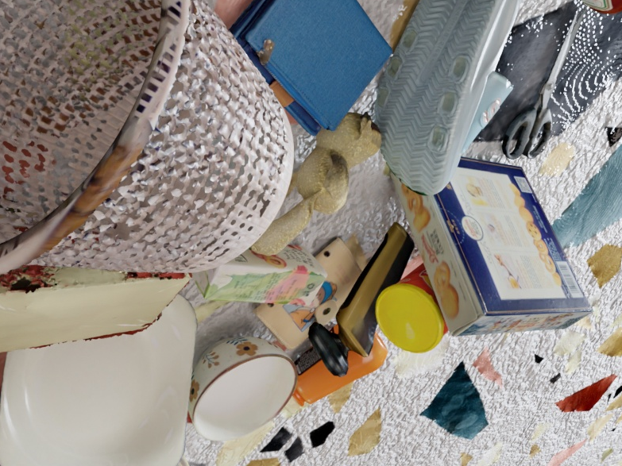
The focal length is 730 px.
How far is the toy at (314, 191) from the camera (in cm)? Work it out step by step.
Edge pixels: (365, 114), (275, 254)
Real span ≈ 14.7 cm
Apparent span = √((365 − 275)² + (254 − 114)²) = 166 px
Depth = focal length × real span / apparent span = 730 × 14.7 / 166 = 64.6 cm
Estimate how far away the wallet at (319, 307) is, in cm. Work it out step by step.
Edge pixels: (272, 334), (363, 252)
Real span ≈ 12.8 cm
Apparent span = √((363 − 272)² + (334 − 252)²) = 122 px
Depth = focal length × real span / apparent span = 730 × 12.8 / 122 = 76.6 cm
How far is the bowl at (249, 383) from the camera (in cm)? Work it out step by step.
Edge pixels: (190, 388), (294, 388)
Real span ≈ 10.4 cm
Apparent span = 294 − 190 = 104 px
Depth = focal length × real span / apparent span = 730 × 10.4 / 104 = 73.0 cm
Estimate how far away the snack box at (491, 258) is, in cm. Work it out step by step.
Edge pixels: (460, 159), (528, 331)
Real span ≈ 18.7 cm
Apparent span = √((528 − 460)² + (331 − 159)²) = 185 px
Depth = focal length × real span / apparent span = 730 × 18.7 / 185 = 73.8 cm
